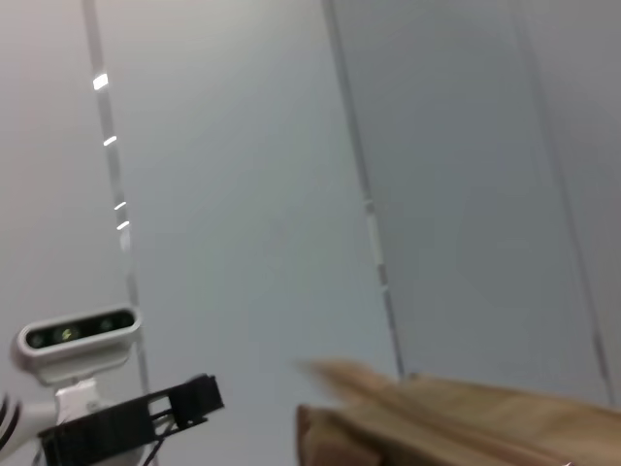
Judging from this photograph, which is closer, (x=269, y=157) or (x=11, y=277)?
(x=11, y=277)

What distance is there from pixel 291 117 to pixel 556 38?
0.404m

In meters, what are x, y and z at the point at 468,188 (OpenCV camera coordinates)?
(0.215, -0.065, 0.840)

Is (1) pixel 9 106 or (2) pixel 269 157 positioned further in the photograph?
(2) pixel 269 157

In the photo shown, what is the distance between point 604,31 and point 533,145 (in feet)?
0.512

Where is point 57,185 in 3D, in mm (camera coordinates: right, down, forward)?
(-329, -62, 752)

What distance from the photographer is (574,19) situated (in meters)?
0.685

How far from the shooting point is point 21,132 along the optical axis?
2.435ft

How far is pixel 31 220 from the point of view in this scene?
2.395ft

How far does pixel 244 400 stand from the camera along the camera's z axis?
2.699 feet

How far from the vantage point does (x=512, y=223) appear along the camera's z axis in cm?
79.1

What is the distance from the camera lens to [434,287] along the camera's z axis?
898mm

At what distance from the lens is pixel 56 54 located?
0.780 m

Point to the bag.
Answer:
(466, 418)

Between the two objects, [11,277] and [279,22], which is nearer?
[11,277]

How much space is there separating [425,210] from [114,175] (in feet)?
1.485

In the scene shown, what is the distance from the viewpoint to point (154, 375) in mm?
768

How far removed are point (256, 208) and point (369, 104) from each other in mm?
273
